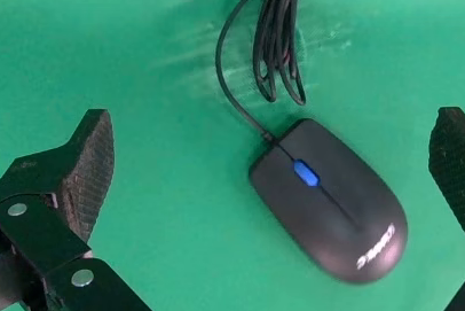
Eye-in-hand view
How long is the mouse at x=331, y=202 at its longest point?
Answer: 0.106 meters
What's the actual width across the mouse at x=331, y=202?
Answer: 0.062 meters
Find the distance between the mouse at x=331, y=202 and the camera.
Answer: 0.290 meters
